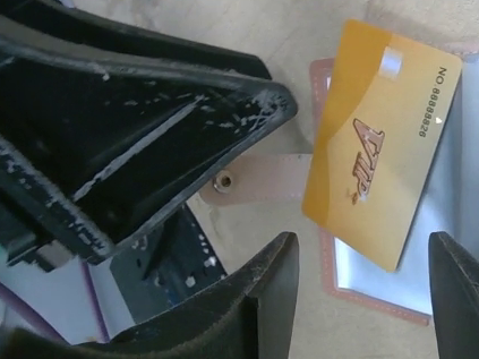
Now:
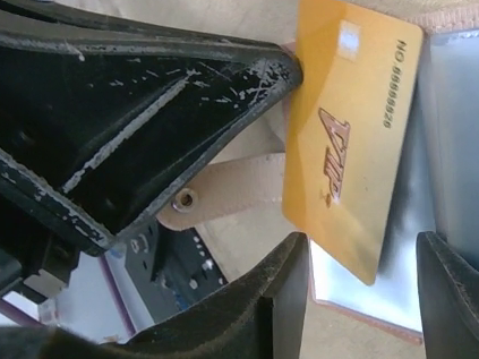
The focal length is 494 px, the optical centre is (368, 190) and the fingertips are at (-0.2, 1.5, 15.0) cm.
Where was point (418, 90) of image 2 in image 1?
[453, 106]
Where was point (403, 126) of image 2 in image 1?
[437, 136]
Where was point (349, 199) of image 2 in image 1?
[376, 197]
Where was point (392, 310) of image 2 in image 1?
[407, 295]
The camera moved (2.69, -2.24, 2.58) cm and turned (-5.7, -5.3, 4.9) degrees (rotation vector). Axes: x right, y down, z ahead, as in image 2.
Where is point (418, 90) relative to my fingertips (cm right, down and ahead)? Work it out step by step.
Match in image 1: (453, 106)
Lens distortion: small
Corrected for the turn = (453, 106) rotated by (5.7, 5.3, -4.9) degrees = (493, 43)
Parallax in x = 493 − 418 = 75 px
Pixels from centre = 493 − 368 = 125 px
Depth = (focal length × move right − pixels from centre × move ahead) / parallax = (494 × 2.69 − 125 × 2.58) / 75 = (1328.86 − 322.5) / 75 = 1006.36 / 75 = 13.4 cm
Right of the camera = (x − centre x) × depth / focal length = (418 − 368) × 13.4 / 494 = 1.4 cm
Down from the camera = (y − centre y) × depth / focal length = (90 − 190) × 13.4 / 494 = -2.7 cm
Offset = (right, down, depth) − fingertips = (1.4, -2.7, 13.4) − (-0.2, 1.5, 15.0) = (1.6, -4.2, -1.6) cm
Between the fingers? no
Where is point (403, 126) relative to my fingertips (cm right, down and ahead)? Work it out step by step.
Match in image 1: (437, 136)
Lens distortion: small
Corrected for the turn = (437, 136) rotated by (5.7, 5.3, -4.9) degrees = (479, 76)
Parallax in x = 479 − 403 = 76 px
Pixels from centre = 479 − 368 = 111 px
Depth = (focal length × move right − pixels from centre × move ahead) / parallax = (494 × 2.69 − 111 × 2.58) / 76 = (1328.86 − 286.38) / 76 = 1042.48 / 76 = 13.7 cm
Right of the camera = (x − centre x) × depth / focal length = (403 − 368) × 13.7 / 494 = 1.0 cm
Down from the camera = (y − centre y) × depth / focal length = (126 − 190) × 13.7 / 494 = -1.8 cm
Offset = (right, down, depth) − fingertips = (1.0, -1.8, 13.7) − (-0.2, 1.5, 15.0) = (1.2, -3.3, -1.3) cm
Between the fingers? no
